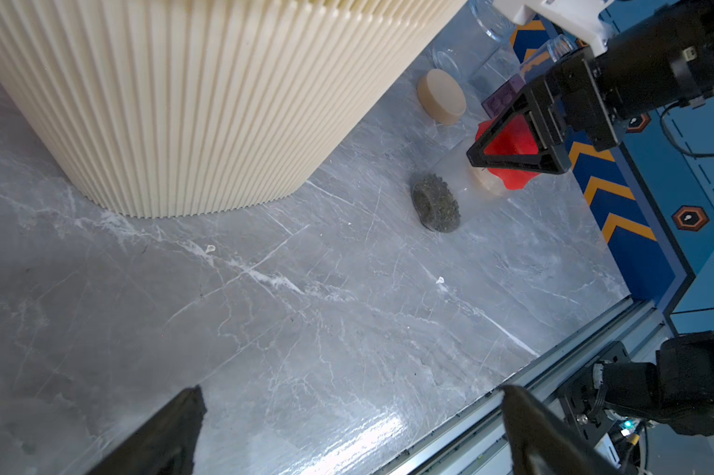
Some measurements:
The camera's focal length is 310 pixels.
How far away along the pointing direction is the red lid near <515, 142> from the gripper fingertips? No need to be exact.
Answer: 20 centimetres
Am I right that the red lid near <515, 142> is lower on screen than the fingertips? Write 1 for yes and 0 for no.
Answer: 0
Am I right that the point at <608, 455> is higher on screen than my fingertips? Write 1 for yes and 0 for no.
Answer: 0
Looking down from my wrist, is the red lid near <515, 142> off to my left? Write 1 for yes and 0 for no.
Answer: 0
